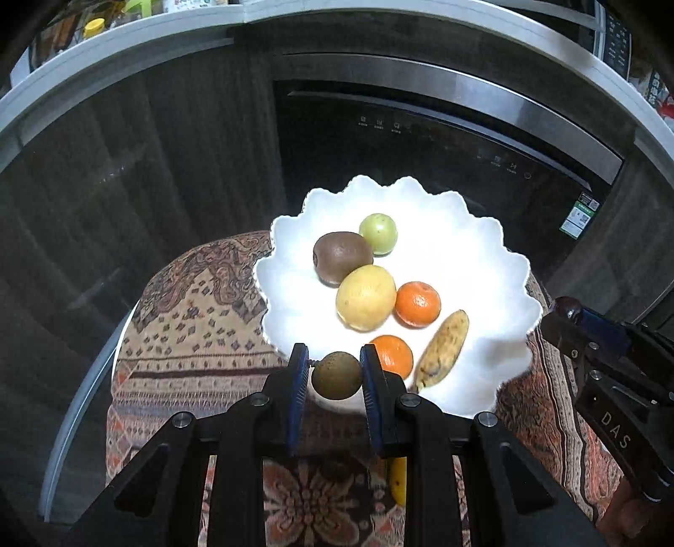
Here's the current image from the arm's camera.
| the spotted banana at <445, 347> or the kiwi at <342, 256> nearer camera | the spotted banana |
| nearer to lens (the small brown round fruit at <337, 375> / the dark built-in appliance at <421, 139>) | the small brown round fruit |
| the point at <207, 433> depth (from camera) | 63 millimeters |
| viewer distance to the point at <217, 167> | 398 millimeters |
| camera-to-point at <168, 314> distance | 269 millimeters |
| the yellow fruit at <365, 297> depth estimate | 222 millimeters |
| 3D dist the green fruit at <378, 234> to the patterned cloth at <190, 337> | 242 millimeters |
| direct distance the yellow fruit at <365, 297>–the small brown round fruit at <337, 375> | 121 millimeters |
